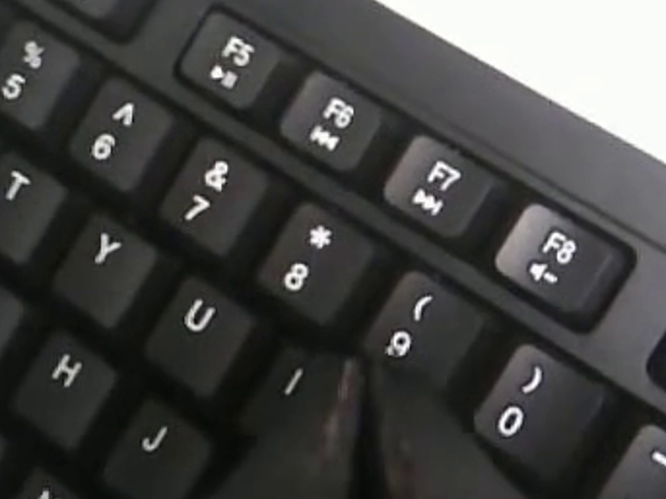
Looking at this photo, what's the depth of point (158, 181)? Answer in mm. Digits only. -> 153
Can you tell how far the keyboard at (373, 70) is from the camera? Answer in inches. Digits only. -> 5.8
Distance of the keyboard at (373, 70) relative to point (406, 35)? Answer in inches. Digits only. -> 0.3
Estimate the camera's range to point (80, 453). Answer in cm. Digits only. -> 15.2
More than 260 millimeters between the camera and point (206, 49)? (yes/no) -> No
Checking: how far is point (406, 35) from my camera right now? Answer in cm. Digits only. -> 14.6
